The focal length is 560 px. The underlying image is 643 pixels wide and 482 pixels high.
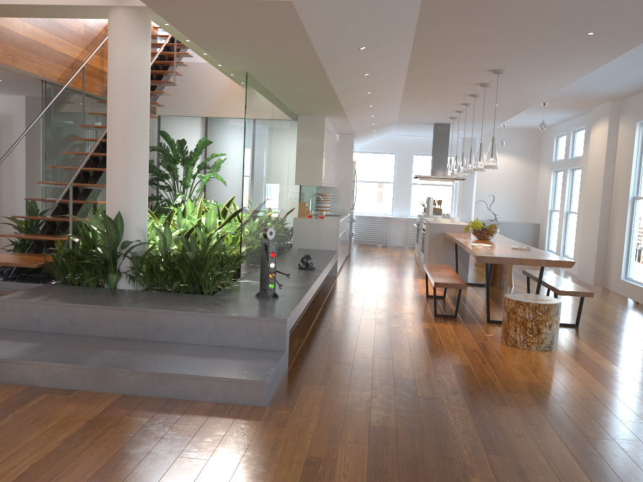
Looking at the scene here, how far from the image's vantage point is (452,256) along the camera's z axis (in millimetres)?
8058

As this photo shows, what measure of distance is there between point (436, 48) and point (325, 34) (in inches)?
58.5

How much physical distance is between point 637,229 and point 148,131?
6344 millimetres

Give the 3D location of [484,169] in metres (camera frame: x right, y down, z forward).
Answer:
(1.87, -0.82, 6.39)

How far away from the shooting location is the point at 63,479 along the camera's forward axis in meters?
2.31

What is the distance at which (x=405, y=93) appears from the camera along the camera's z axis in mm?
7177

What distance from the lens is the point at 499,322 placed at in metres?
5.51

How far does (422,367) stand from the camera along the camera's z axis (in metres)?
4.02

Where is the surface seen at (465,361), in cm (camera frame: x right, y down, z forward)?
(109, 91, 421)

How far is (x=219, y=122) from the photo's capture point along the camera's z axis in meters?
8.70

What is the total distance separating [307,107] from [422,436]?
505 cm

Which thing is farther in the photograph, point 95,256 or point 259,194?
point 259,194

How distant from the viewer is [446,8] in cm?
383

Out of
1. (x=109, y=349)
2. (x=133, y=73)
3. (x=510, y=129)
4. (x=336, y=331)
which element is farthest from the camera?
(x=510, y=129)

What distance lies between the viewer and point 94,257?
14.9ft

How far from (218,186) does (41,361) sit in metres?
5.73

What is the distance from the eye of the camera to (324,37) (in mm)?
3886

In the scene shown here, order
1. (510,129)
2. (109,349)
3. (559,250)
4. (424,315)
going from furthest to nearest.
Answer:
(510,129) > (559,250) > (424,315) > (109,349)

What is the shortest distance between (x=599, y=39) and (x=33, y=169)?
741 cm

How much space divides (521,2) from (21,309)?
3.99 metres

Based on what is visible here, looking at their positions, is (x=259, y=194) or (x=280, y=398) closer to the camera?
(x=280, y=398)

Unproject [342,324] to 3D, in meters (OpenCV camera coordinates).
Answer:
(0.20, 0.78, 5.18)

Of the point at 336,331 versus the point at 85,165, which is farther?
the point at 85,165
